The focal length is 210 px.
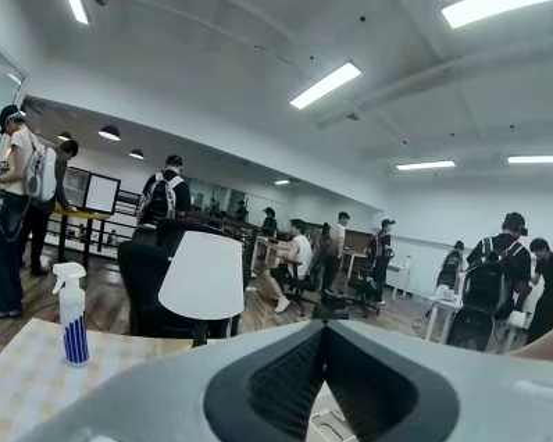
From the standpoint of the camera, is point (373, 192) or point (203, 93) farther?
point (373, 192)

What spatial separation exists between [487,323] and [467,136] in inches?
138.07

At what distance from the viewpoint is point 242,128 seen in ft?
11.532

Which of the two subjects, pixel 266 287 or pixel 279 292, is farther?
pixel 266 287

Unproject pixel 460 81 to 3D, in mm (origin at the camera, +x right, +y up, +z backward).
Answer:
(2101, 1736, -1612)

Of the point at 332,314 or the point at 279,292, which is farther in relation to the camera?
the point at 279,292

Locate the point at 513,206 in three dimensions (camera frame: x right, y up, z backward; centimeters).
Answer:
(442.3, 28.5, -241.2)

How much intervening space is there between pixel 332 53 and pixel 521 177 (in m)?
4.251

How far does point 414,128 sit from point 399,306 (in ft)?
11.113

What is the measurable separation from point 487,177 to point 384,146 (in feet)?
7.832

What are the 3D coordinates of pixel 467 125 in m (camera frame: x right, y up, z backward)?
(3.017, 1.611, -2.340)

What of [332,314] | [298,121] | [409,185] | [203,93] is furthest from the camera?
[409,185]

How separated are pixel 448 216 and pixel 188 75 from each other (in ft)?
18.612

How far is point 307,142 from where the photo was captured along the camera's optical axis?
407.4 cm

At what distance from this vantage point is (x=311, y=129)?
4.082 m

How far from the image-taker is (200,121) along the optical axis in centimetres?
322.6

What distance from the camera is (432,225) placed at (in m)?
3.833

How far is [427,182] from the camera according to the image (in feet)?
13.549

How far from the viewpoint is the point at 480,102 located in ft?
5.948

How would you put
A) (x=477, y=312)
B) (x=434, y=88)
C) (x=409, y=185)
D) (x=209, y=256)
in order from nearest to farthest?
1. (x=209, y=256)
2. (x=477, y=312)
3. (x=434, y=88)
4. (x=409, y=185)

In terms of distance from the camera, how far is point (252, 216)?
509.7 centimetres

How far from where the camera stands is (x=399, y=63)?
2049 mm

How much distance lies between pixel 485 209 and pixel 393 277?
2524 millimetres
